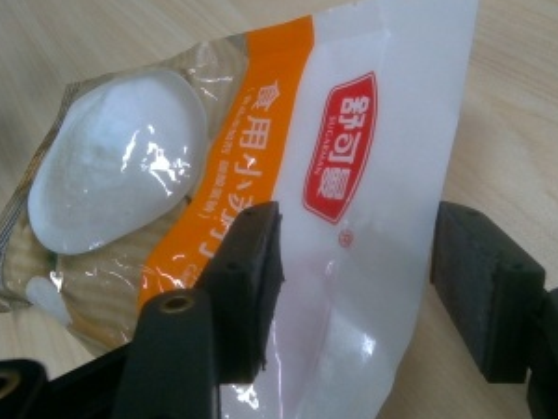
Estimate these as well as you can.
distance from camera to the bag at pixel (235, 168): 154 mm
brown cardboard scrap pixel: Brown cardboard scrap not visible
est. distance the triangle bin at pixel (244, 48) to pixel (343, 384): Not visible
